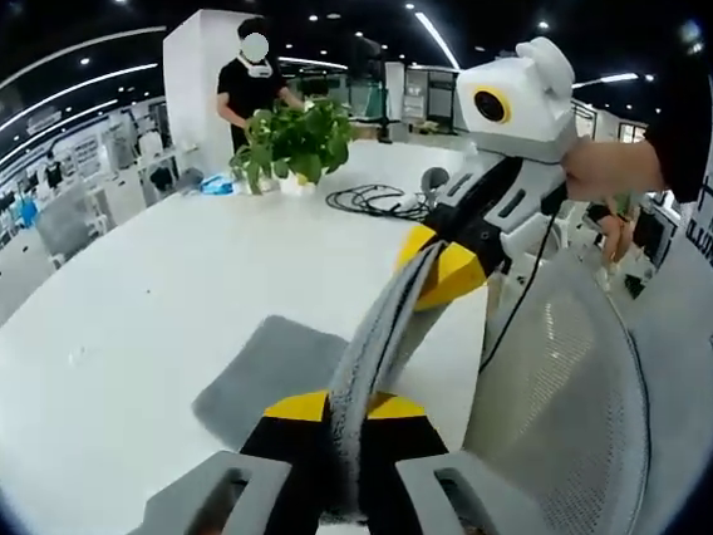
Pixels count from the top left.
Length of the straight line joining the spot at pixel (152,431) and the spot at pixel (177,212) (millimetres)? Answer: 761
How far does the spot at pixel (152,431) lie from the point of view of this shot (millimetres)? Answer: 210
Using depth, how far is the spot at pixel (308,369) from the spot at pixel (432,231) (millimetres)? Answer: 239
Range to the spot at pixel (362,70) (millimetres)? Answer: 1648
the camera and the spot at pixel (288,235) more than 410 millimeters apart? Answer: Yes
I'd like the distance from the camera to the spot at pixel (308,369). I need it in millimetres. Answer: 317
